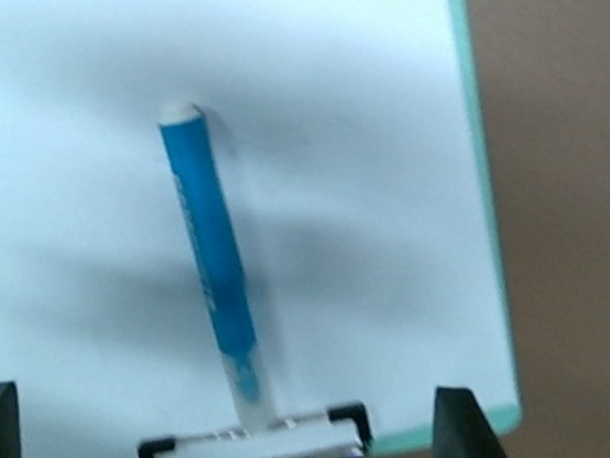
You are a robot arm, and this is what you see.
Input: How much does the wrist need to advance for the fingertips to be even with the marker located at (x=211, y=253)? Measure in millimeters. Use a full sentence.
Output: Along the gripper's pointing direction, the marker located at (x=211, y=253) lies ahead of the fingertips by 112 mm.
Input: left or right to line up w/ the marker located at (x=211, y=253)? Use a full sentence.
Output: To center on the marker located at (x=211, y=253), the arm must translate left.
